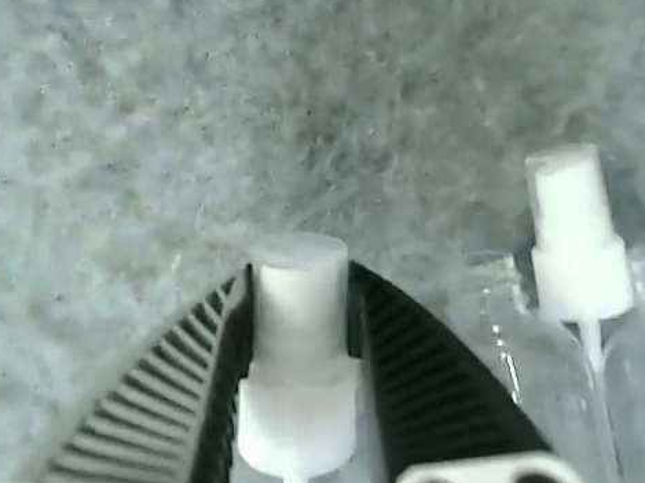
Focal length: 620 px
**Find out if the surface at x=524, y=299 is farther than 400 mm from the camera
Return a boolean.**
False

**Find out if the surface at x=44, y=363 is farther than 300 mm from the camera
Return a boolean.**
False

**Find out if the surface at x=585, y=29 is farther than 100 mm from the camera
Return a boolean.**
True

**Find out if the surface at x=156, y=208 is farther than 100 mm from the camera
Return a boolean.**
True

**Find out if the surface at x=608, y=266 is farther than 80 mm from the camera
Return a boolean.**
True

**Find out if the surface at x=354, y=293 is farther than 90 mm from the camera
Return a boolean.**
True

